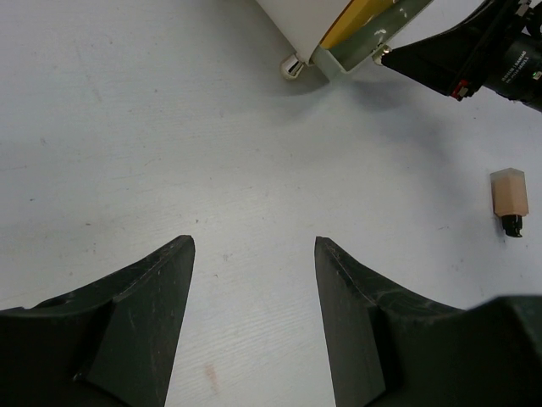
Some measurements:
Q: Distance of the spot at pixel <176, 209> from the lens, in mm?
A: Seen from the camera, the spot at pixel <176, 209> lies at a depth of 317 millimeters.
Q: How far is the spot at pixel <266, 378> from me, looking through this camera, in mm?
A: The camera sees the spot at pixel <266, 378> at a depth of 317 millimeters.
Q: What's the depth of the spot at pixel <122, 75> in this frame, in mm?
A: Measured from the camera, the spot at pixel <122, 75> is 323 millimeters away.
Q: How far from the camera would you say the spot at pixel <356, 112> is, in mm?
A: The photo places the spot at pixel <356, 112> at a depth of 430 millimeters.
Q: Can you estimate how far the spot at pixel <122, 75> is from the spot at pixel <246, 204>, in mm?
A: Measured in 3D, the distance from the spot at pixel <246, 204> to the spot at pixel <122, 75> is 176 millimeters.
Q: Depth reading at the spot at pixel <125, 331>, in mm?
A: The estimated depth of the spot at pixel <125, 331> from the camera is 80 millimeters.
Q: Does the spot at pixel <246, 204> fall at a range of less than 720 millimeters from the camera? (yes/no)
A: Yes.
